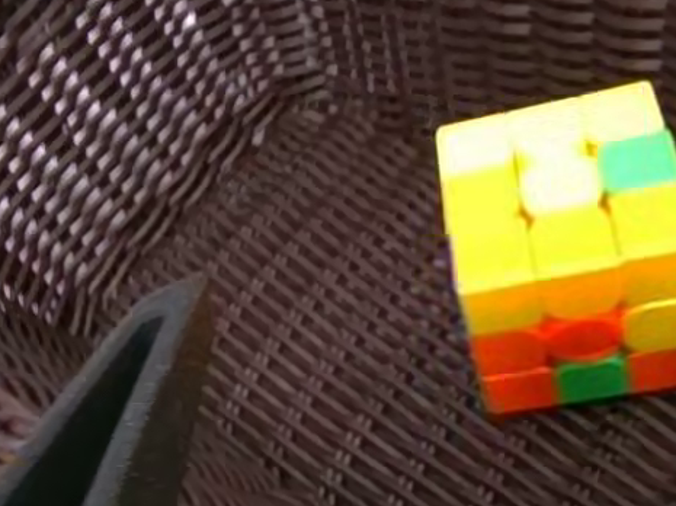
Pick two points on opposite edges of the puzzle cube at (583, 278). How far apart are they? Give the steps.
Actual span ≈ 7.8 cm
Edges: (546, 104), (610, 398)
Span in pixels = √((610 - 546)² + (398 - 104)²) = 301 px
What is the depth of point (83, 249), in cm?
31.7
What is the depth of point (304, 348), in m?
0.296
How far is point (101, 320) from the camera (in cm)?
31.8
